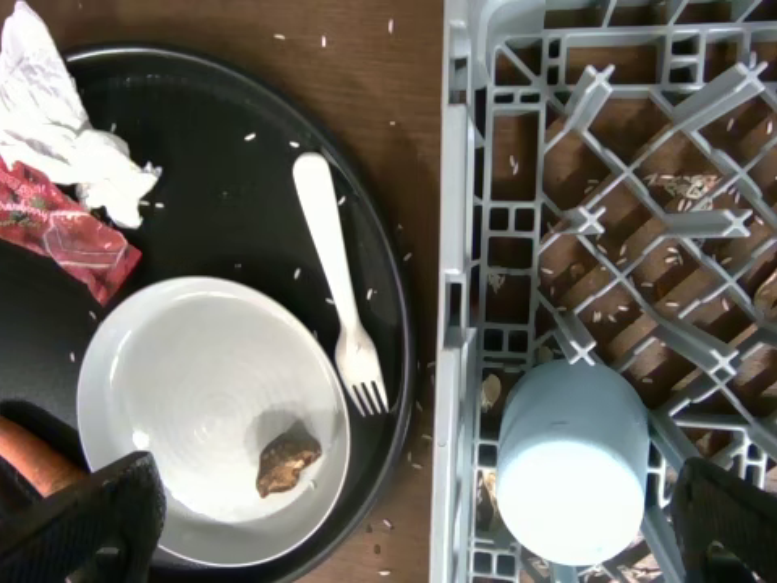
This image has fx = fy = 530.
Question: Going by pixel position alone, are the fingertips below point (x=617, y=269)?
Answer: Yep.

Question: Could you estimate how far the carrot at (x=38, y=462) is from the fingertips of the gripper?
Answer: That's about 37.1 cm.

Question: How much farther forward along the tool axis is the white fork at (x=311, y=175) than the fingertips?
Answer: Around 23.5 cm forward.

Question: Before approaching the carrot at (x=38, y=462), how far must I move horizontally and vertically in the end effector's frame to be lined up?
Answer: Go 25.4 cm left and 18.2 cm down.

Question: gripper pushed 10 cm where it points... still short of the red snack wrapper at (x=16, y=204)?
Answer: Yep.

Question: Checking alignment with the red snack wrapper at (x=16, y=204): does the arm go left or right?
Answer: Easy: left.

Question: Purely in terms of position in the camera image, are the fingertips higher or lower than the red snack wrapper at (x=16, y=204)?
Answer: The fingertips are lower in the camera image.

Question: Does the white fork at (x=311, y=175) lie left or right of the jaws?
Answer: The white fork at (x=311, y=175)? left.

